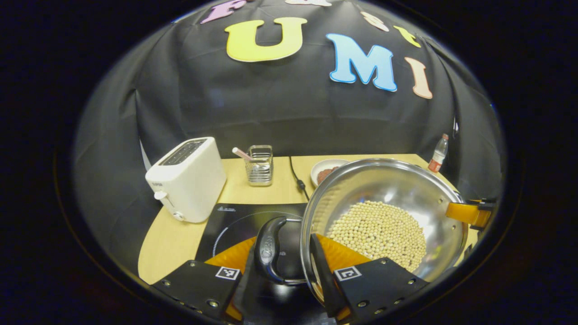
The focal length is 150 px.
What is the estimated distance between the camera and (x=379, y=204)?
0.214m

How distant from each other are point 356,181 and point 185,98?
2.253ft

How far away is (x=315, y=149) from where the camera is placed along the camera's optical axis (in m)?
0.643

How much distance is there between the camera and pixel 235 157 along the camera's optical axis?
24.76 inches

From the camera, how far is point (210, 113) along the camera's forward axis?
19.56 inches

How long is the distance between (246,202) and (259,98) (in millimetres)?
427

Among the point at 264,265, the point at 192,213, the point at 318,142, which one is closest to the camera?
the point at 264,265

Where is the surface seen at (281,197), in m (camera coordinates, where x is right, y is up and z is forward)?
(-0.021, -0.104, 0.409)

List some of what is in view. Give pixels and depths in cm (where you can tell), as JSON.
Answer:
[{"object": "wire rack", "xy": [259, 164]}, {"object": "black induction cooktop", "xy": [230, 219], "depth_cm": 26.6}, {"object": "black cable", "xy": [299, 182]}, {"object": "white toaster", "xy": [187, 178], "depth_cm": 25.3}, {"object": "steel pot", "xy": [398, 185], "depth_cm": 21.3}]

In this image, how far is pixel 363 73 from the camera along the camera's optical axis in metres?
0.447

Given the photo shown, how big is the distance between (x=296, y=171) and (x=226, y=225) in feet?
1.099

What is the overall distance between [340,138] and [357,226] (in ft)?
1.698

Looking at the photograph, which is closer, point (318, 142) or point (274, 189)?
point (274, 189)

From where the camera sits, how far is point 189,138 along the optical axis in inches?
21.30

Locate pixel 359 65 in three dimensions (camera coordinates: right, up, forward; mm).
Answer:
(312, 494, 426)

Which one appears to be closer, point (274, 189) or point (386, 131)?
point (274, 189)

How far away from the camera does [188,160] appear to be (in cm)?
27.1

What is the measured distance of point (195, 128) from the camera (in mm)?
522
